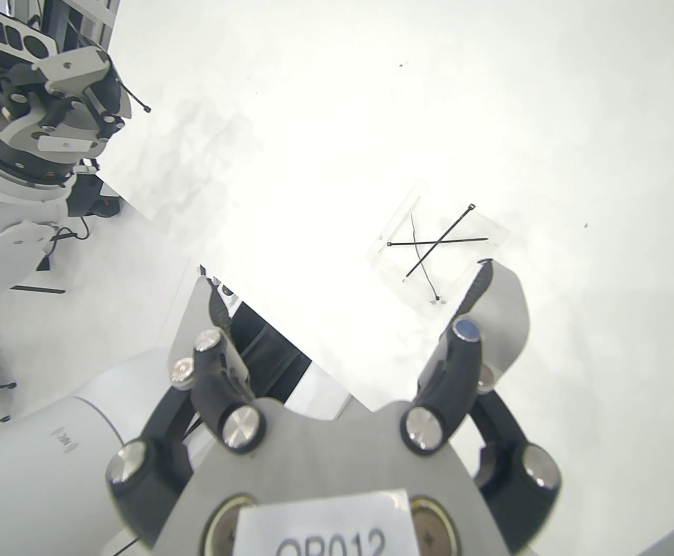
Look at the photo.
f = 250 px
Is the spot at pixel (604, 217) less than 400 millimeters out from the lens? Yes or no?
yes
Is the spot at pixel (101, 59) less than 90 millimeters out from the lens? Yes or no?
no
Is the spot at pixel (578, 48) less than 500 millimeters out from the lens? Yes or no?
yes
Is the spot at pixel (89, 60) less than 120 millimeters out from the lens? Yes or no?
no
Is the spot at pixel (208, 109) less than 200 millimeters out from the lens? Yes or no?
no
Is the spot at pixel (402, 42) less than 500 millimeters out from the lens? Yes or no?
yes
